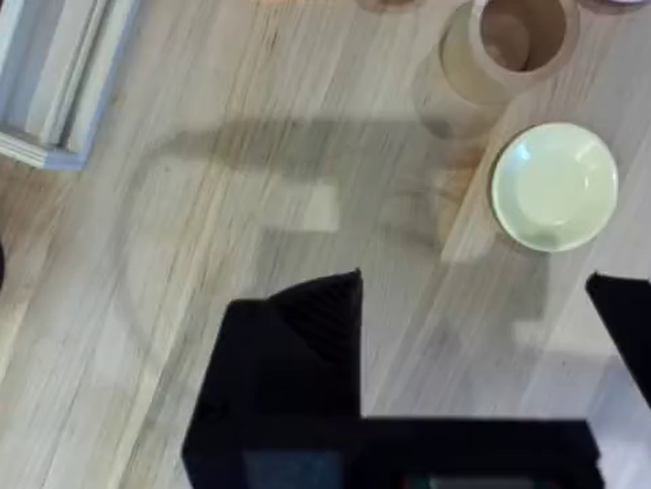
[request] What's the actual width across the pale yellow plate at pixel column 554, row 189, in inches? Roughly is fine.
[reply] About 3 in across.
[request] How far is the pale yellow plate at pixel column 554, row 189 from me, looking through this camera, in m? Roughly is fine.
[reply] Its depth is about 0.31 m.
